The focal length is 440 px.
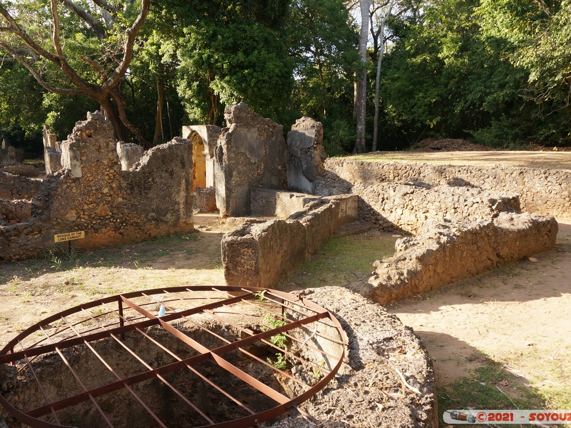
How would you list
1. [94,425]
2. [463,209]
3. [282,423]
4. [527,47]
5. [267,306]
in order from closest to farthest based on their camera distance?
[282,423] → [94,425] → [267,306] → [463,209] → [527,47]

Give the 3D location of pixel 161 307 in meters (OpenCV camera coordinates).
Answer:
(-1.17, 0.89, 4.21)

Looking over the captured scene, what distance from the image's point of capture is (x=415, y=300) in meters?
5.65

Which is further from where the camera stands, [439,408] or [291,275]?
[291,275]

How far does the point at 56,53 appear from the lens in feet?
52.9

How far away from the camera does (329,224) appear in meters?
9.20

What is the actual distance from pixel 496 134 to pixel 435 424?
18676 millimetres

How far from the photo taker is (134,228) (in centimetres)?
906

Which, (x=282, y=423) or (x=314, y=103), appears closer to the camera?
(x=282, y=423)

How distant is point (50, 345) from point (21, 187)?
11342mm

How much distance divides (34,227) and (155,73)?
534 inches

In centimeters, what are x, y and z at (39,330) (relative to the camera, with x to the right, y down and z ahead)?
(-258, 122, 466)

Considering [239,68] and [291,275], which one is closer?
[291,275]

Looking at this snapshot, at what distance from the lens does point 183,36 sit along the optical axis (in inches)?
691

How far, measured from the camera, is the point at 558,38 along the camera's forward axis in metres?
11.2

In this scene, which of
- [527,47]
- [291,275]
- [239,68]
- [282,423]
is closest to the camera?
[282,423]

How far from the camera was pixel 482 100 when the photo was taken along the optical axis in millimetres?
19166

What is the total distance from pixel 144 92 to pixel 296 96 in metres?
8.44

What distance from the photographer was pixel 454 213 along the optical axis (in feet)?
28.4

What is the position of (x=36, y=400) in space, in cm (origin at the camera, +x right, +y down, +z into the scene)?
(-198, 148, 353)

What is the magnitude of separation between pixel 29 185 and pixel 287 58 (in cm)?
1026

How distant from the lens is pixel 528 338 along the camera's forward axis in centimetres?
433

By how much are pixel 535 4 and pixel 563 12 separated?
2.84m
